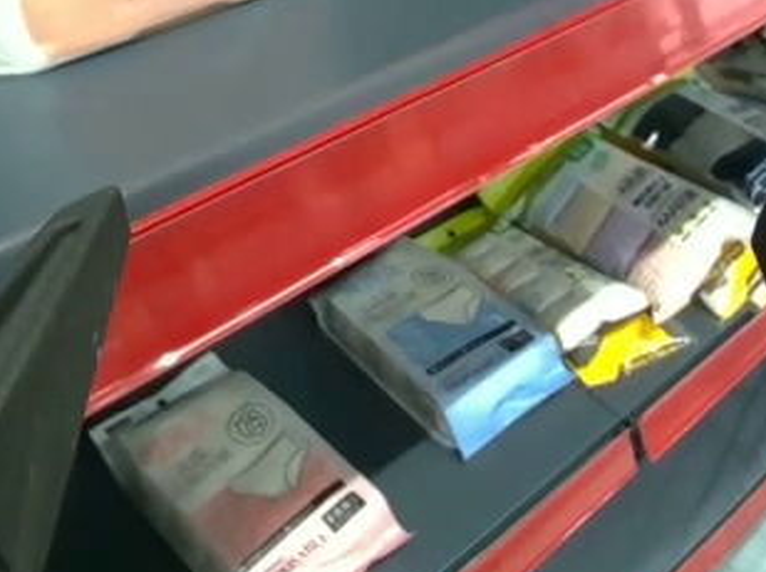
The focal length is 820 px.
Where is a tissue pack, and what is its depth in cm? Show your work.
Location: (444, 342)
Endpoints: (389, 393), (492, 290)
Size in the image = sqrt((492 - 389)^2 + (393 - 290)^2) = 146 px
Actual size: about 12.9 cm
Depth = focal length * actual size / size in the image = 820 * 12.9 / 146 = 72.5 cm
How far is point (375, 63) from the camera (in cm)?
26.5
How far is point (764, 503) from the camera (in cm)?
105.0
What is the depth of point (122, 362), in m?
0.22
